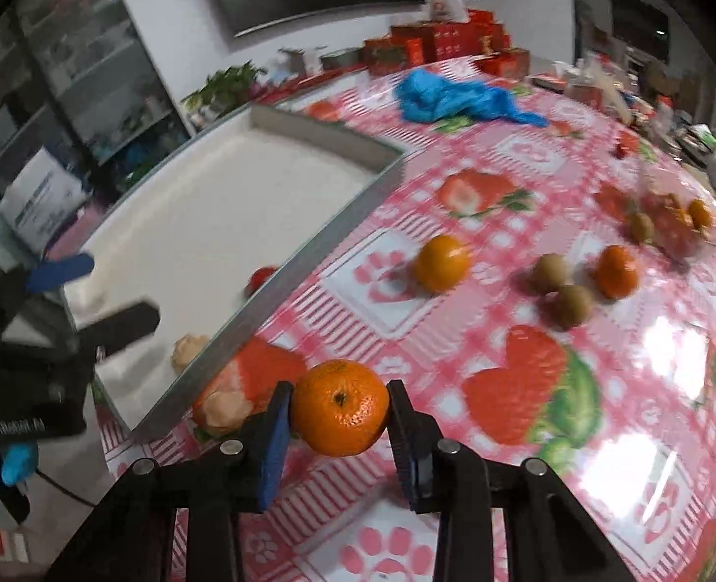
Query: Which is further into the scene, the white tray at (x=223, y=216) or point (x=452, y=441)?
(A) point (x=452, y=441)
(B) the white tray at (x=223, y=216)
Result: (B) the white tray at (x=223, y=216)
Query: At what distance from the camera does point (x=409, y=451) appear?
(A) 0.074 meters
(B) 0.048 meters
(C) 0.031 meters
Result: (A) 0.074 meters
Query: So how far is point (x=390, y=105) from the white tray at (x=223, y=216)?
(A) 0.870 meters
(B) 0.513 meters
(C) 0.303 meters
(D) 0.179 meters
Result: (C) 0.303 meters
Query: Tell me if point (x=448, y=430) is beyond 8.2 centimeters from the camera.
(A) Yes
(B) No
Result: (A) Yes
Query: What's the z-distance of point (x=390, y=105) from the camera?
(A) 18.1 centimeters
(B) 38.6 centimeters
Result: (B) 38.6 centimeters
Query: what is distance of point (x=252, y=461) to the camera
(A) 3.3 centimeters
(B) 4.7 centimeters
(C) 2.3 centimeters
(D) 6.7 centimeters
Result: (D) 6.7 centimeters
